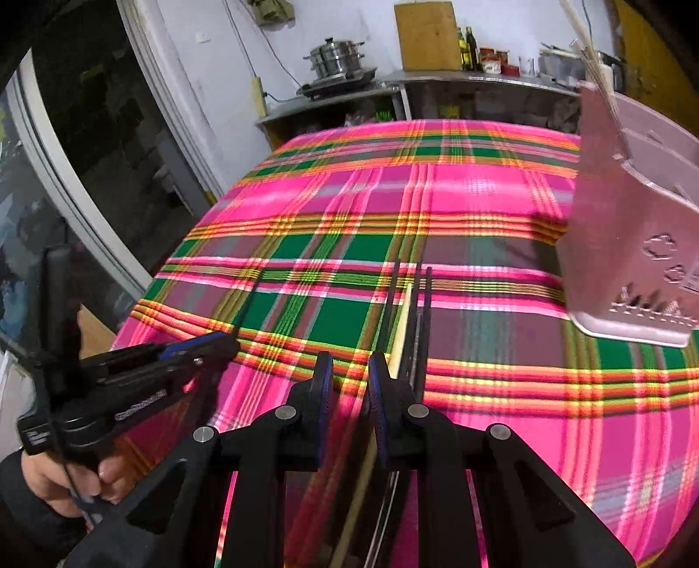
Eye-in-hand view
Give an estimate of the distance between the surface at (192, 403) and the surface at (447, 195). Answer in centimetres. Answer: 30.1
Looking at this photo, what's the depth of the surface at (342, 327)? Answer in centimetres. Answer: 18.5
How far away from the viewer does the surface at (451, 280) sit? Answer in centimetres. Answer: 18.3
